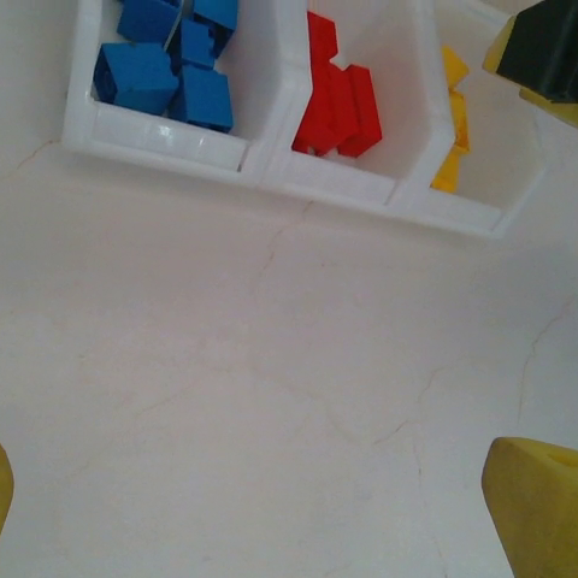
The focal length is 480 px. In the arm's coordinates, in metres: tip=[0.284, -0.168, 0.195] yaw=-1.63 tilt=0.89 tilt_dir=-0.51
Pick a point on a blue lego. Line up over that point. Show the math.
Blue lego: pixel (201, 102)
Spot straight below the gripper: (80, 454)
Gap right in the image ≈ 0.046 m
Gap up in the image ≈ 0.208 m
Image right, in the arm's axes = (cos(yaw), sin(yaw)) = (cos(-1.63), sin(-1.63)) = (-0.059, -0.998)
Image up, in the arm's axes = (-sin(yaw), cos(yaw)) = (0.998, -0.059)
Move = gap right × image right + gap up × image up = 0.046 × (-0.059, -0.998) + 0.208 × (0.998, -0.059) = (0.205, -0.058) m
Goal = tip + move = (0.284, -0.168) + (0.205, -0.058) = (0.489, -0.226) m
Distance to move = √(0.205² + (-0.058)²) = 0.213 m
Lined up already (within 0.02 m)? 0.213 ≥ 0.02, so no
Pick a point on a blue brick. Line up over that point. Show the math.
Blue brick: pixel (147, 21)
Spot straight below the gripper: (80, 454)
Gap right in the image ≈ 0.009 m
Gap up in the image ≈ 0.262 m
Image right, in the arm's axes = (cos(yaw), sin(yaw)) = (cos(-1.63), sin(-1.63)) = (-0.059, -0.998)
Image up, in the arm's axes = (-sin(yaw), cos(yaw)) = (0.998, -0.059)
Move = gap right × image right + gap up × image up = 0.009 × (-0.059, -0.998) + 0.262 × (0.998, -0.059) = (0.261, -0.024) m
Goal = tip + move = (0.284, -0.168) + (0.261, -0.024) = (0.545, -0.192) m
Distance to move = √(0.261² + (-0.024)²) = 0.262 m
Lined up already (within 0.02 m)? 0.262 ≥ 0.02, so no
